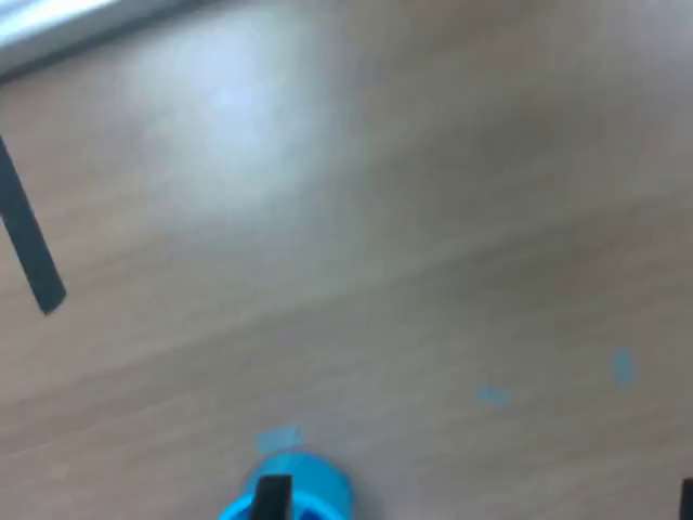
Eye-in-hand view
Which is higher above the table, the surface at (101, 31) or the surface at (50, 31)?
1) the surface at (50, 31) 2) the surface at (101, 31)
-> 1
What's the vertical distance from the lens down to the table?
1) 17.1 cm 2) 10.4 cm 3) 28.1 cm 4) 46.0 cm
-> 4
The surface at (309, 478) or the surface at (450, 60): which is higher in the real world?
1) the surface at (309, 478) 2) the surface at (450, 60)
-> 1
